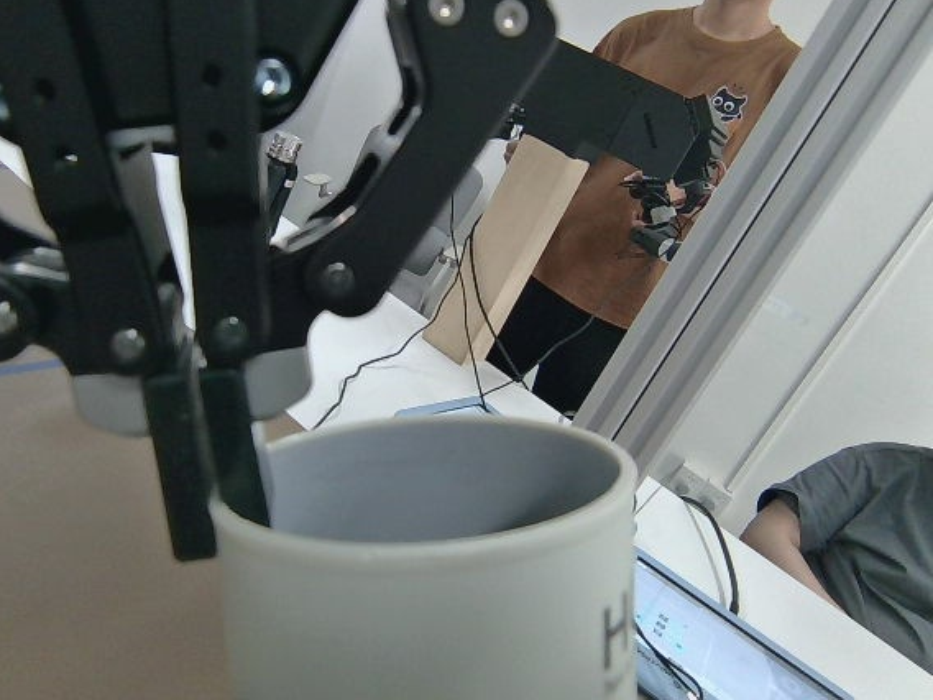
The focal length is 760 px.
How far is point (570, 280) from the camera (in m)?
1.585
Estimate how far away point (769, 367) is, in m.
2.259
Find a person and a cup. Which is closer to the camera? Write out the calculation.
Person: at (606, 252), depth ≈ 156.0 cm
Cup: at (439, 571), depth ≈ 11.9 cm
Compare the depths: 11.9 < 156.0
Closer to the camera: cup
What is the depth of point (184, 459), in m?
0.138
